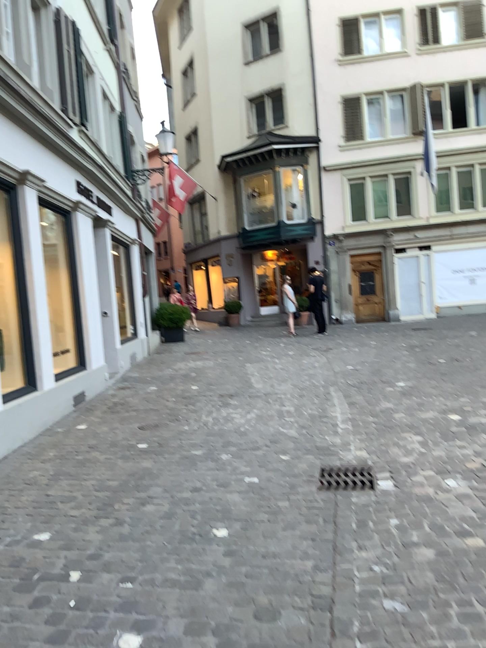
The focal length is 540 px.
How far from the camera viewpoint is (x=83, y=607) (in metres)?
2.28

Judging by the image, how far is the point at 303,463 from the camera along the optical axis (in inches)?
160

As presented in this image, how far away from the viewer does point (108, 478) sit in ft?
12.9

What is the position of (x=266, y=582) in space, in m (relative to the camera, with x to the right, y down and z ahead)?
(0.11, 1.18, 2.41)

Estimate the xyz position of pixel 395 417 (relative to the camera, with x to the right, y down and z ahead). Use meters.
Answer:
(1.41, 0.93, 4.98)

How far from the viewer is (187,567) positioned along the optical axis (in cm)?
257

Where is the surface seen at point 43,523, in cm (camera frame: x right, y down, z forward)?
(-117, 121, 316)

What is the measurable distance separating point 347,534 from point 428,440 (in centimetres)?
173

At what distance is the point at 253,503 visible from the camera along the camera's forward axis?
3.34 meters

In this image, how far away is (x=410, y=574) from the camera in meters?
2.38

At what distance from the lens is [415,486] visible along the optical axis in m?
3.43

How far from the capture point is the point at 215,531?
116 inches

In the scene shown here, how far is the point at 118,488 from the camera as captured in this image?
3701 mm

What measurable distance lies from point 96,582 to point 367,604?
1211 mm
